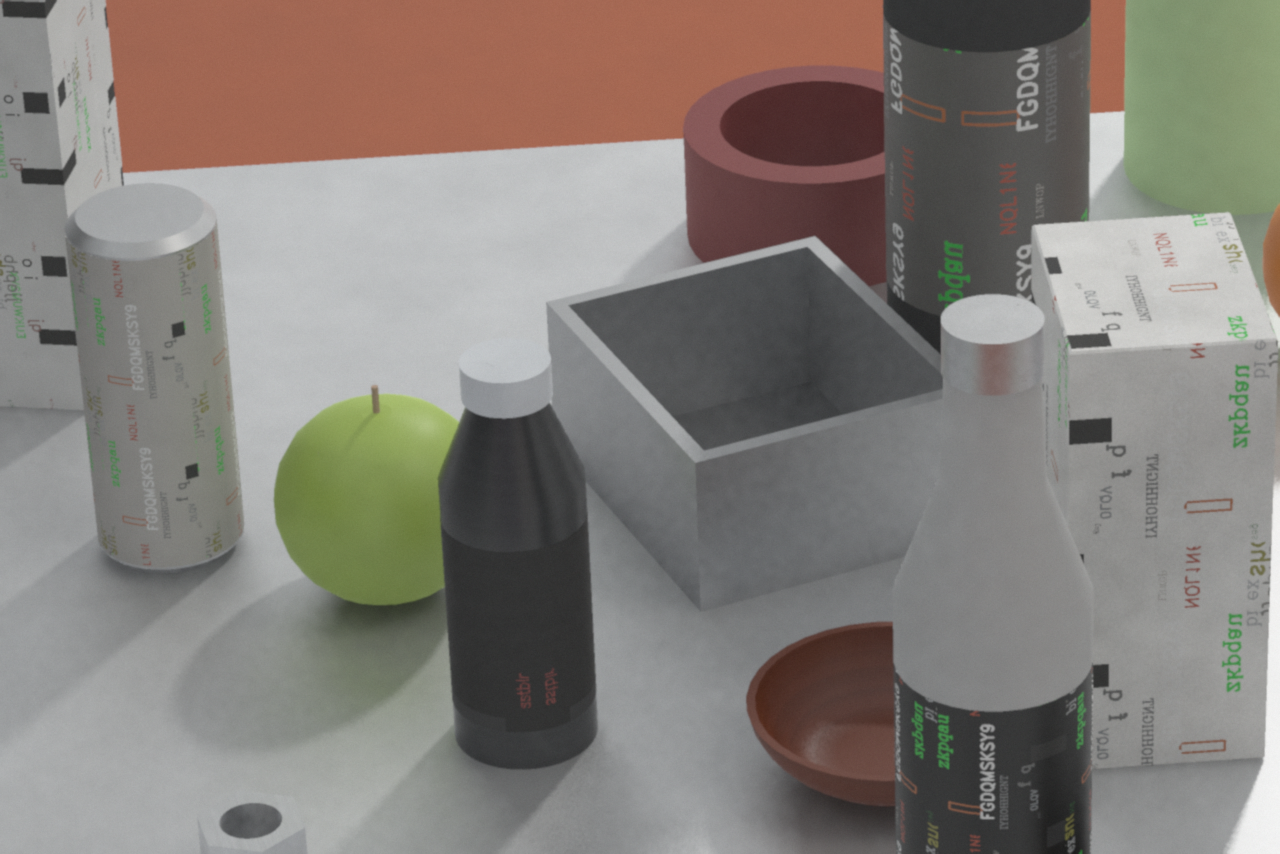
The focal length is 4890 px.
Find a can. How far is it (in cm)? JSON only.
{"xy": [155, 376], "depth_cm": 170.7}
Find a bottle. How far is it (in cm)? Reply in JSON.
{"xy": [516, 566], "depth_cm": 159.5}
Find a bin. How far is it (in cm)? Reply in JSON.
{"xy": [741, 384], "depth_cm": 183.7}
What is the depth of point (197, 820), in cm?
159.0
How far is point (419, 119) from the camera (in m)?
3.480
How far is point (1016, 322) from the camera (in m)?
1.412
